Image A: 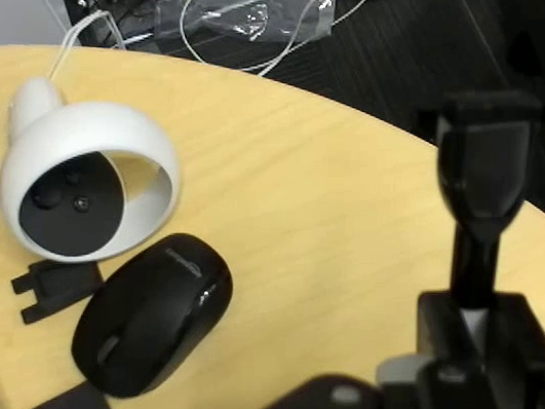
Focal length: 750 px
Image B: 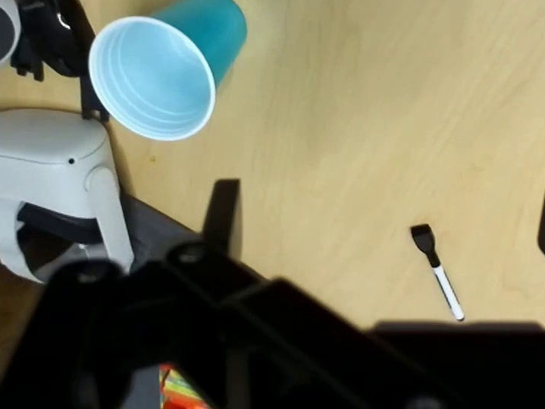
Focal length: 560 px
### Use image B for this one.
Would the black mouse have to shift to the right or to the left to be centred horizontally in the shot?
Right

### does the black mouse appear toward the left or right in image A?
Left

